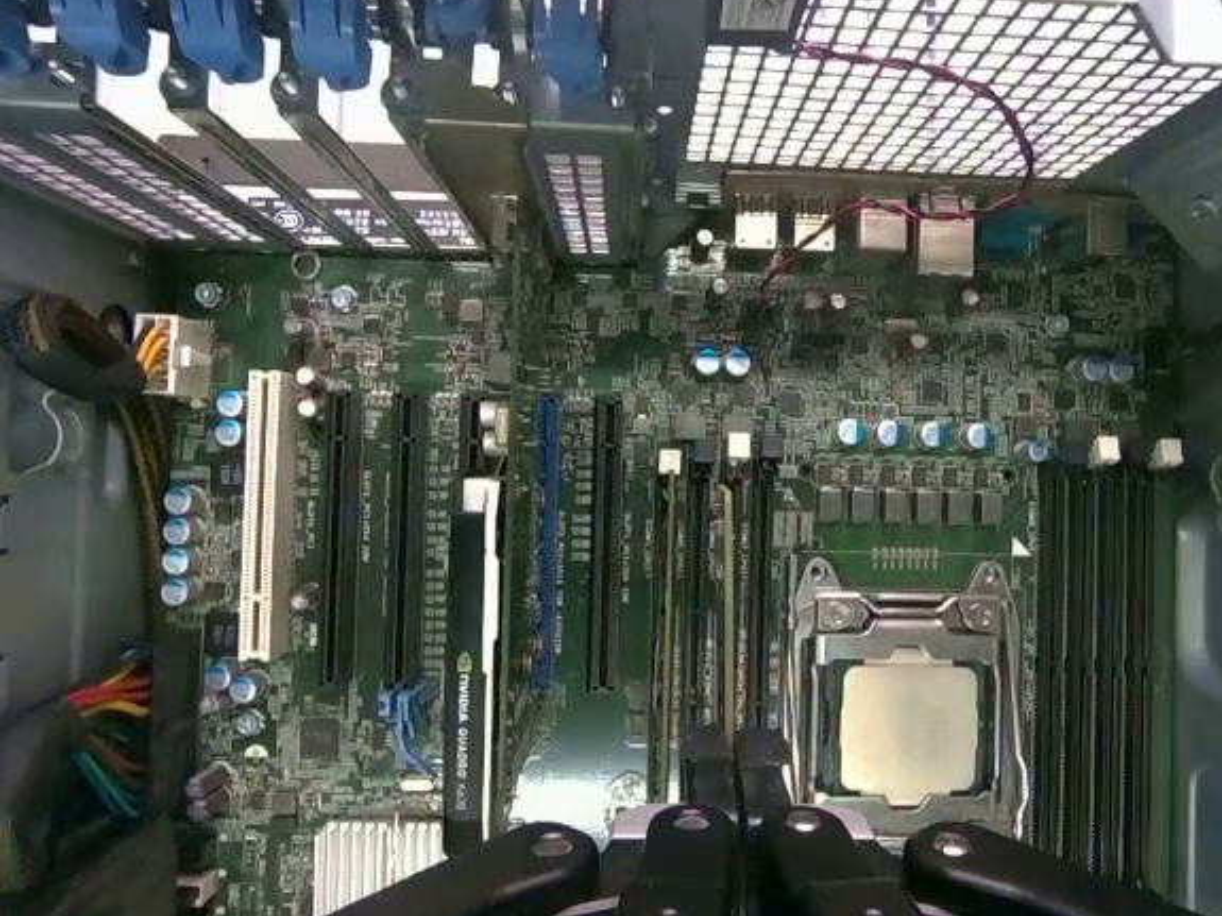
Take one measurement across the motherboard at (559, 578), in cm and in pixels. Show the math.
Physical size ≈ 29.1 cm
Edge pixels: (167, 600), (1100, 548)
Size in pixels = √((1100 − 167)² + (600 − 548)²) = 934 px
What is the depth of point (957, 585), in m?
0.270
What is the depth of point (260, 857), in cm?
25.7
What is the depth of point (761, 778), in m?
0.134
